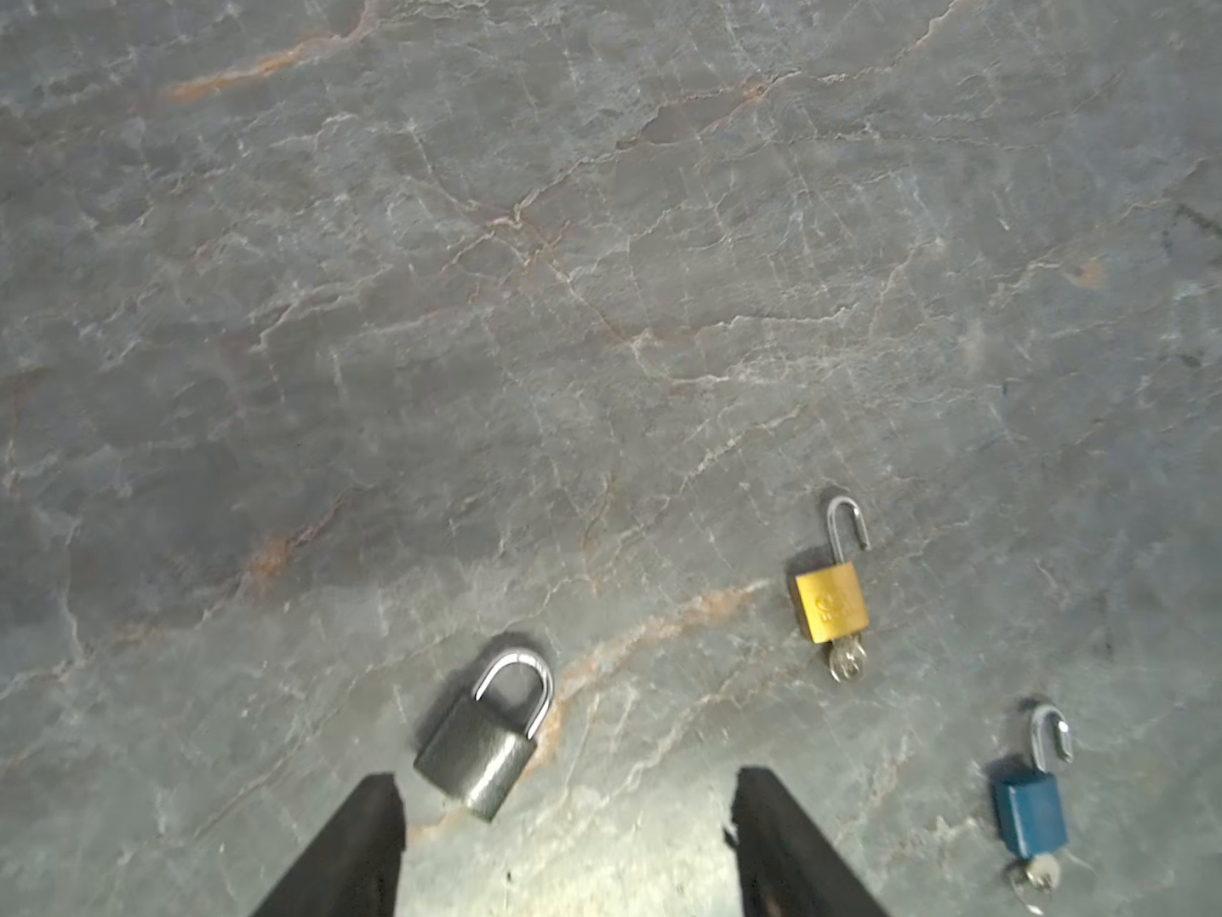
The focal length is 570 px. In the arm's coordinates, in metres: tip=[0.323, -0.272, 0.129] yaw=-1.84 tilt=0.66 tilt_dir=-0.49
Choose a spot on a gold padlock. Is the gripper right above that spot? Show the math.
Gold padlock: at (829, 598)
Spot straight below the gripper: (499, 695)
Error right in the picture: about 0.124 m
Error up in the picture: about 0.030 m
Picture right, in the arm's axes = (cos(yaw), sin(yaw)) = (cos(-1.84), sin(-1.84)) = (-0.266, -0.964)
Picture up, in the arm's axes = (-sin(yaw), cos(yaw)) = (0.964, -0.266)
Move = error right * picture right + error up * picture up = 0.124 * (-0.266, -0.964) + 0.030 * (0.964, -0.266) = (-0.004, -0.128) m
Target = tip + move = (0.323, -0.272) + (-0.004, -0.128) = (0.319, -0.400) m
Distance to move = sqrt((-0.004)^2 + (-0.128)^2) = 0.128 m
Lined up (within 0.02 m)? 0.128 >= 0.02, so no
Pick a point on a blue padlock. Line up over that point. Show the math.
Blue padlock: at (1027, 793)
Spot straight below the gripper: (499, 695)
Error right in the picture: about 0.205 m
Error up in the picture: about -0.041 m
Picture right, in the arm's axes = (cos(yaw), sin(yaw)) = (cos(-1.84), sin(-1.84)) = (-0.266, -0.964)
Picture up, in the arm's axes = (-sin(yaw), cos(yaw)) = (0.964, -0.266)
Move = error right * picture right + error up * picture up = 0.205 * (-0.266, -0.964) + (-0.041) * (0.964, -0.266) = (-0.094, -0.187) m
Target = tip + move = (0.323, -0.272) + (-0.094, -0.187) = (0.229, -0.459) m
Distance to move = sqrt((-0.094)^2 + (-0.187)^2) = 0.209 m
Already lined up (within 0.02 m)? 0.209 >= 0.02, so no
